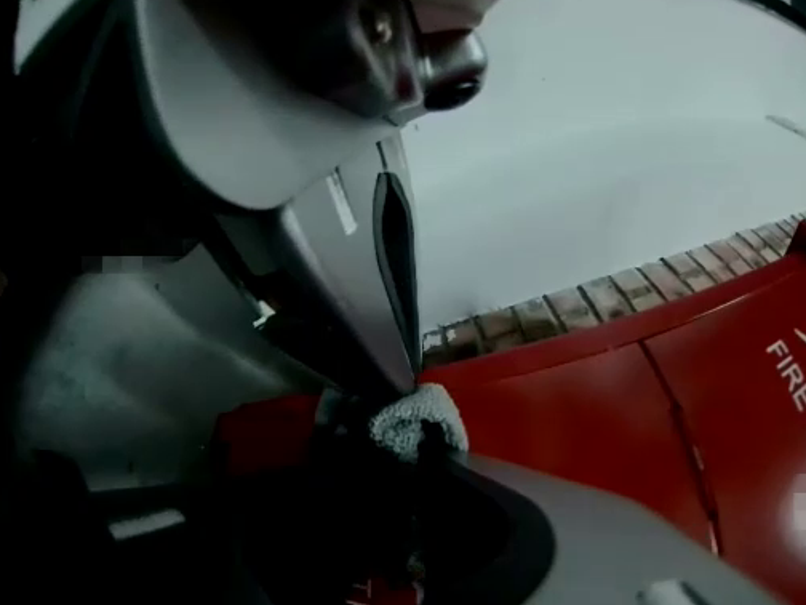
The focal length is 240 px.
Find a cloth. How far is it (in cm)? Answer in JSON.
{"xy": [419, 420], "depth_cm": 8.2}
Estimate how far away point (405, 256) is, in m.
0.113
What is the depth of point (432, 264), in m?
0.345
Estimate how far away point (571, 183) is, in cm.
25.4
